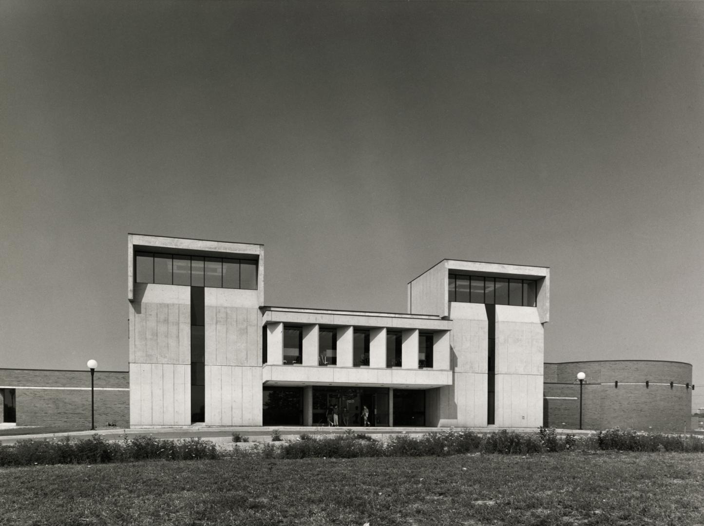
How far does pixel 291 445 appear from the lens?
1770 cm

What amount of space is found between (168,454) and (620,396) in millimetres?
39312

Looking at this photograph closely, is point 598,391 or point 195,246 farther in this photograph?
point 598,391

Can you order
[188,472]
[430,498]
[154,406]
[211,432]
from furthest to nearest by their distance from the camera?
1. [154,406]
2. [211,432]
3. [188,472]
4. [430,498]

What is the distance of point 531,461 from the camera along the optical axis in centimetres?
1634

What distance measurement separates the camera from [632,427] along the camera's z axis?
1720 inches

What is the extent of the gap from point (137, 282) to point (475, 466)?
2666 cm

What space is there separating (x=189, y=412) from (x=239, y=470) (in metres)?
22.8

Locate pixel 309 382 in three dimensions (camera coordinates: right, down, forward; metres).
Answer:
(-2.65, 7.48, 35.88)

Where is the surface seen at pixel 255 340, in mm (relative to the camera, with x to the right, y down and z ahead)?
(-6191, 4987, 36812)

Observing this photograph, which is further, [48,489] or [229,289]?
[229,289]

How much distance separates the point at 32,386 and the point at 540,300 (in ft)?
121

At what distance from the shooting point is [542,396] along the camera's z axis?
41562mm

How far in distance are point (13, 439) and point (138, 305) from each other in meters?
11.5

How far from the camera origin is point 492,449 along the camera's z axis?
62.7ft

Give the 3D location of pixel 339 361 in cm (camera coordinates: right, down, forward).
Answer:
(-82, 635, 3712)

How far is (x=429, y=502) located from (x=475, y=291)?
107 ft

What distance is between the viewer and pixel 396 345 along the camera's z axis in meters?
39.7

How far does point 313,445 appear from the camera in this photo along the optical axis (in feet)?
59.0

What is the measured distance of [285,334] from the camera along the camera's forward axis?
122ft

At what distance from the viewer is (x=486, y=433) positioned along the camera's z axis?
24094 mm

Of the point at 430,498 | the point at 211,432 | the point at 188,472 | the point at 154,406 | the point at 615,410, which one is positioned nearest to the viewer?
the point at 430,498

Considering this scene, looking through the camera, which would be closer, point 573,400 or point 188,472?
point 188,472
